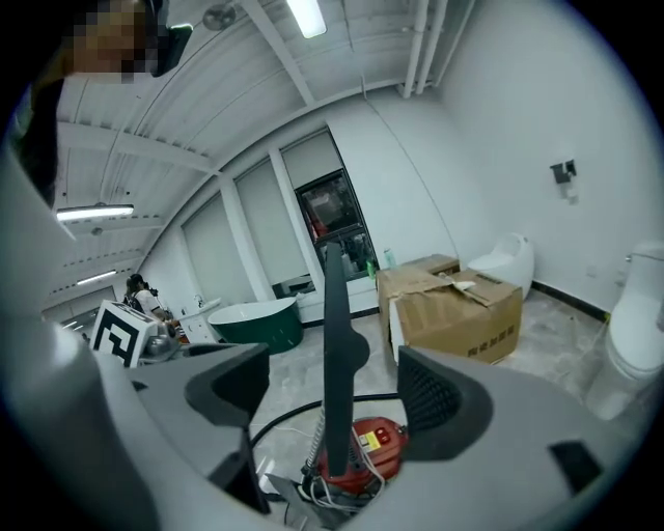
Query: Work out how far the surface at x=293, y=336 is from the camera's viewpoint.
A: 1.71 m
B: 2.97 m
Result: A
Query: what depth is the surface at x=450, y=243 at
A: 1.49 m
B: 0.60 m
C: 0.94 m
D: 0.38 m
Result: A
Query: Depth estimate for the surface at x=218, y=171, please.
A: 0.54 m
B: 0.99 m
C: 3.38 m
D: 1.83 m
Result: D
